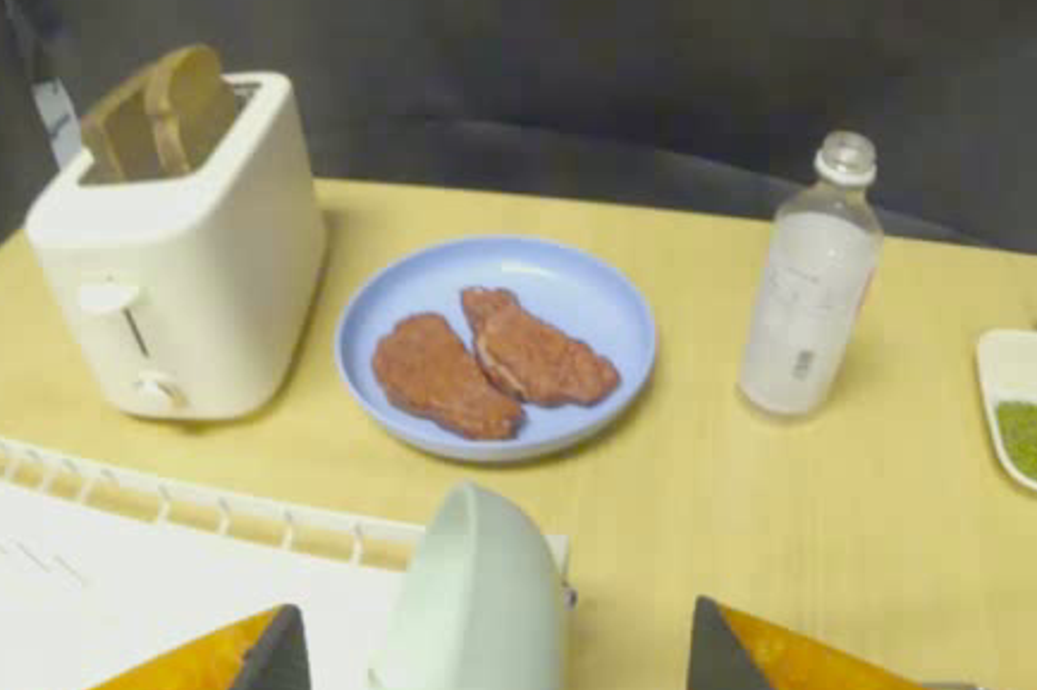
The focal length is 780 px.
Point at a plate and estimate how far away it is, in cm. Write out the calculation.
Location: (569, 290)
Edges: (338, 349), (655, 349)
Size in the image = 655 − 338 = 317 px
Actual size ≈ 19.7 cm
Depth = focal length × actual size ÷ size in the image = 780 × 19.7 ÷ 317 = 48.5 cm
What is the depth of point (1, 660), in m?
0.315
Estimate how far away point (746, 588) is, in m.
0.361
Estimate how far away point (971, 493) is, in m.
0.392
